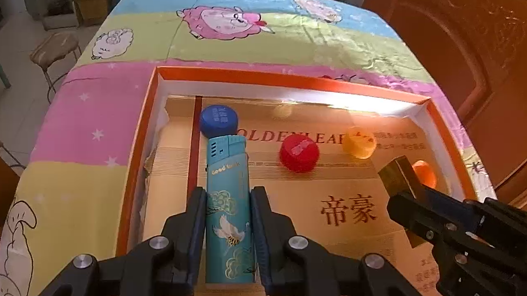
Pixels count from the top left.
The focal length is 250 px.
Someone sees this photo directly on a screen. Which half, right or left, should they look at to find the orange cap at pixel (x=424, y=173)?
right
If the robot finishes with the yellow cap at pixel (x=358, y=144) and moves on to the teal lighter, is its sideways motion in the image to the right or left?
left
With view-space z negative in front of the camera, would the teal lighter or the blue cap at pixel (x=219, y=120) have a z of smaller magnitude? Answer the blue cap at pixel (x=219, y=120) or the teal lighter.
the teal lighter
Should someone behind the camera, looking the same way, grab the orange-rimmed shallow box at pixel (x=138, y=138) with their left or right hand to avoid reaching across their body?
left
